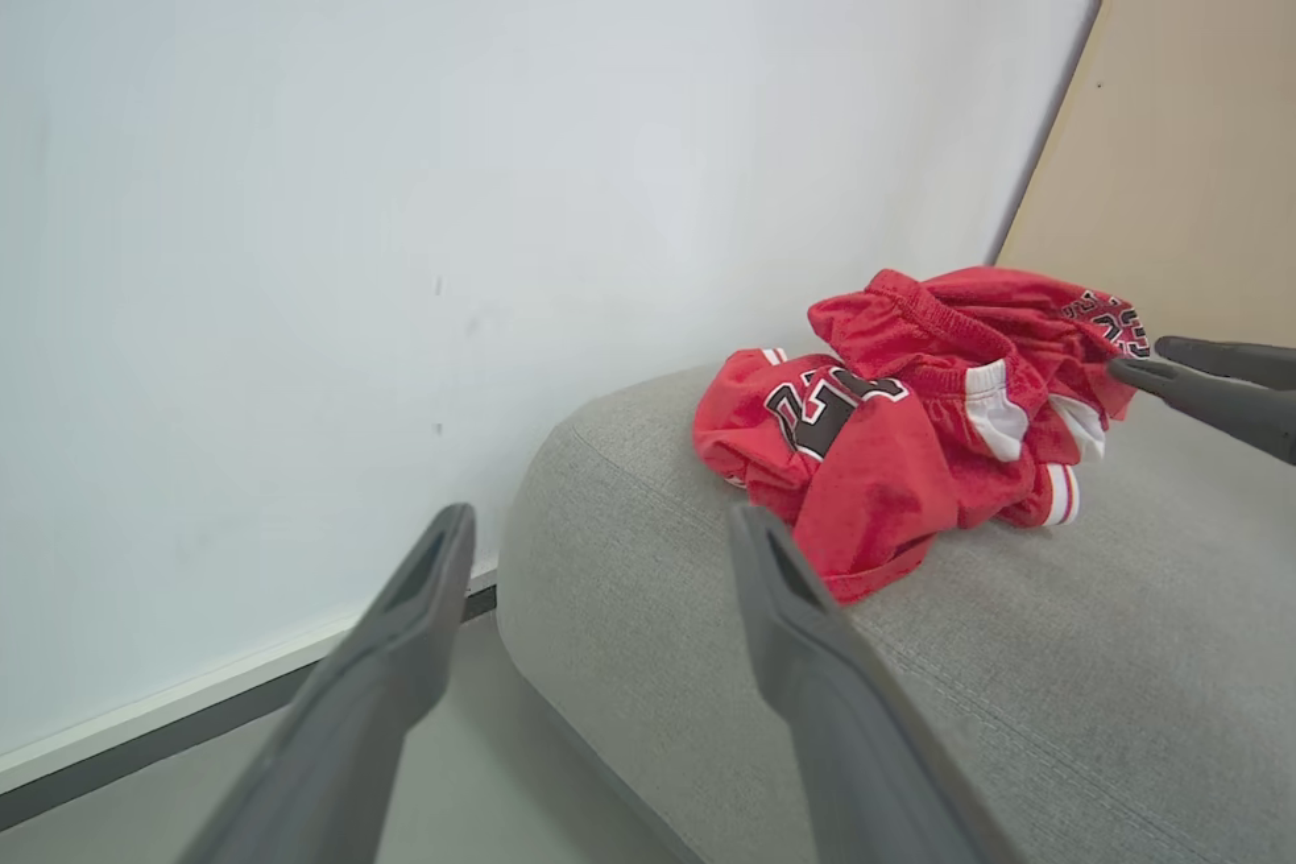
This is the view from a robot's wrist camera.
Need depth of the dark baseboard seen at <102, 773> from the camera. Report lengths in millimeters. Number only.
478
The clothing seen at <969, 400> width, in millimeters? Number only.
152
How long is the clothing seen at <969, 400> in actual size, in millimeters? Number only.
246
